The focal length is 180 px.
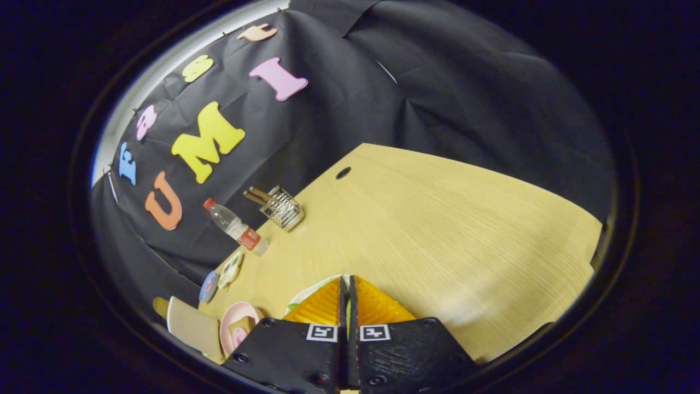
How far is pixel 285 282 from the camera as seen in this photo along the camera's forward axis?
11.07 inches

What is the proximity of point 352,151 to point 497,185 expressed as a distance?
579 millimetres

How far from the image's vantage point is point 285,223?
42.8 centimetres

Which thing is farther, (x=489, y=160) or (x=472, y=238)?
(x=489, y=160)

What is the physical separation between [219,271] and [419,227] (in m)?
0.902

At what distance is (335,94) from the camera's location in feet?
2.176

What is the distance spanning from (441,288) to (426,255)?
0.168 feet

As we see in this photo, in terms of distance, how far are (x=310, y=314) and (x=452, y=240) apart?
0.547 feet

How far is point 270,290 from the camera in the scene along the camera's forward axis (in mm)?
284

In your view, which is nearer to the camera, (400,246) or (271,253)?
(400,246)

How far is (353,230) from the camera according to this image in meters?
0.295

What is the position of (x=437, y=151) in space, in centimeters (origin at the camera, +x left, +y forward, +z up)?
(-41.9, 80.2, 28.2)

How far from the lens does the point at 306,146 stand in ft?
2.379

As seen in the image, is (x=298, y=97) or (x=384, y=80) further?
(x=384, y=80)

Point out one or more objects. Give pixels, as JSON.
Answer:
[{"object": "greens", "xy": [346, 313]}, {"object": "pink plate", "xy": [236, 324]}]

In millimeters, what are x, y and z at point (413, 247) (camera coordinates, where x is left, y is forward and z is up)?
(-71, 199, -67)

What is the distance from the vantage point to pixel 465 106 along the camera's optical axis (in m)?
0.456

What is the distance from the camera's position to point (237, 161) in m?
0.643
